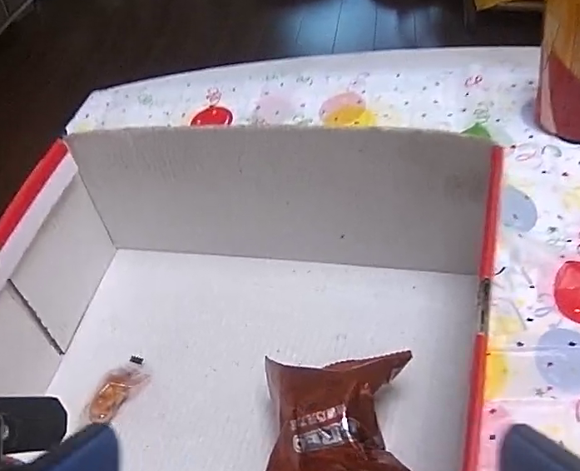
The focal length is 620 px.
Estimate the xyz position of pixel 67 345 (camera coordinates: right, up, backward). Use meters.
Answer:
(-0.154, -0.074, -0.405)

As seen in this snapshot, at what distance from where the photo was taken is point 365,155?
1.131ft

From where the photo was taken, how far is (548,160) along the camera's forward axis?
0.451 m

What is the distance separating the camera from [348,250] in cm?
40.1

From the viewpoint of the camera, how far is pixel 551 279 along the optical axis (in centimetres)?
37.2

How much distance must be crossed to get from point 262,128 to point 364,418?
17.2cm

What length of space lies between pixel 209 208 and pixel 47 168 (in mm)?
111

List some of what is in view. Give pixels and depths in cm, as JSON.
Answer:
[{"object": "brown foil snack packet", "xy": [339, 444], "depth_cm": 27.1}]

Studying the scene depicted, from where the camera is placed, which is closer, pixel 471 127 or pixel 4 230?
pixel 4 230

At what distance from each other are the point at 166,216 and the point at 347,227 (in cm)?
12.8

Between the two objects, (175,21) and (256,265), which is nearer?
(256,265)

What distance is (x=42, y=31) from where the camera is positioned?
2.781m

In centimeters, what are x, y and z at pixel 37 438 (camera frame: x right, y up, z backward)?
(-8.1, -6.3, -17.8)

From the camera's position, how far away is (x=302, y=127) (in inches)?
13.63

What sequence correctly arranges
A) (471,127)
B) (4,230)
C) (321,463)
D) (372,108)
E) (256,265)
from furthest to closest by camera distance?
1. (372,108)
2. (471,127)
3. (256,265)
4. (4,230)
5. (321,463)

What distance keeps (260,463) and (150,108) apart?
0.394 m

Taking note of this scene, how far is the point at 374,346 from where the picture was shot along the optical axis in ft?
1.193

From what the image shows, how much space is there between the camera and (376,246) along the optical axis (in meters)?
0.390
